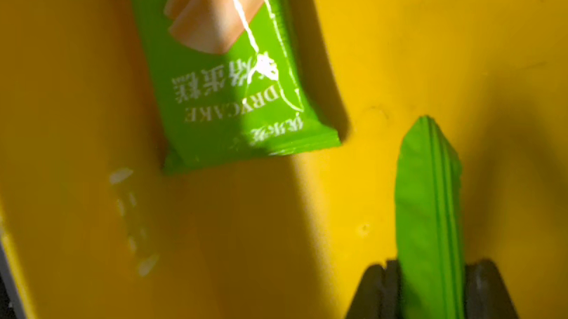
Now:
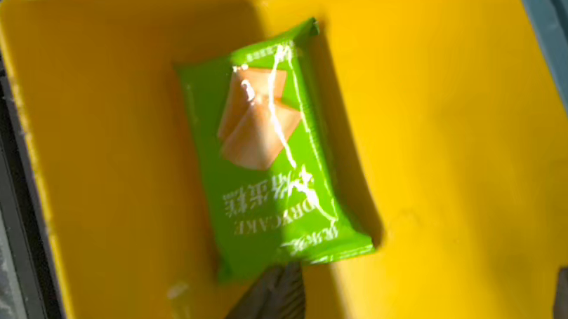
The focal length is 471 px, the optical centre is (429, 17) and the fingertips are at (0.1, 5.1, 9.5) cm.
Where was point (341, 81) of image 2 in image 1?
out of view
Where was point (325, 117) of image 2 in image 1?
[290, 2]
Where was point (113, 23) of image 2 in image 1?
out of view
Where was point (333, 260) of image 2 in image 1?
[295, 152]
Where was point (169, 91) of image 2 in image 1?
out of view
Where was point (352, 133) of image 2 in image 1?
[319, 22]
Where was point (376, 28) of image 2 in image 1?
out of view
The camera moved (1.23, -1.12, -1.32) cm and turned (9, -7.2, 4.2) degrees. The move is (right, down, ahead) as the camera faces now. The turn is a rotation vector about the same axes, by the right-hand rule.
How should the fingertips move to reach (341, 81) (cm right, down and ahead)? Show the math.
In image 1: out of view, so can't triangulate
Estimated depth ≈ 17.1 cm
Right of the camera ≈ -3.2 cm
Down from the camera ≈ 2.1 cm
Offset = (right, down, depth) - fingertips = (-3.2, 2.1, 17.1) - (0.1, 5.1, 9.5) = (-3.3, -3.0, 7.6) cm
Would the fingertips close on that exact spot? no
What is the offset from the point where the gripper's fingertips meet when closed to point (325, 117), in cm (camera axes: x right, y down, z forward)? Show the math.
In image 1: (290, 2)
Lens distortion: small, but non-square pixels can throw off triangulation
Estimated depth ≈ 16.9 cm
Right of the camera ≈ -3.7 cm
Down from the camera ≈ 3.3 cm
Offset = (right, down, depth) - fingertips = (-3.7, 3.3, 16.9) - (0.1, 5.1, 9.5) = (-3.8, -1.8, 7.4) cm
Would the fingertips close on that exact spot? no
